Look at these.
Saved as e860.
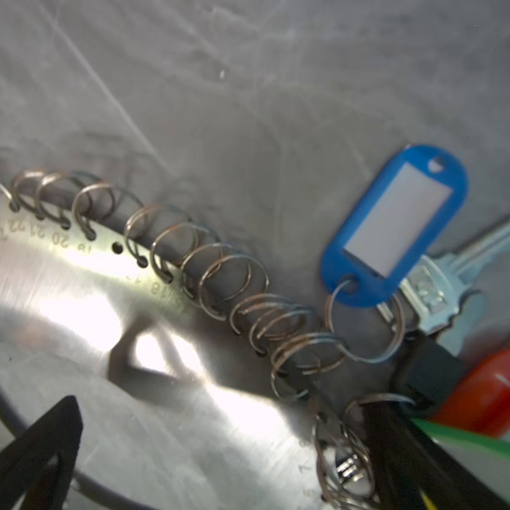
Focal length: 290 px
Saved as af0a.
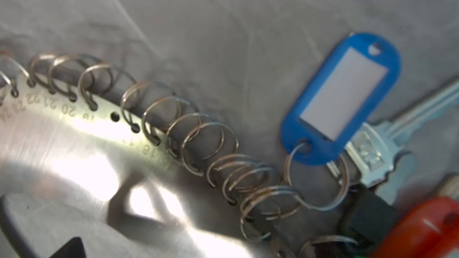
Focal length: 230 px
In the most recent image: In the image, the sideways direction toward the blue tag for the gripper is right.
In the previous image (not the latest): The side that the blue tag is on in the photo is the right.
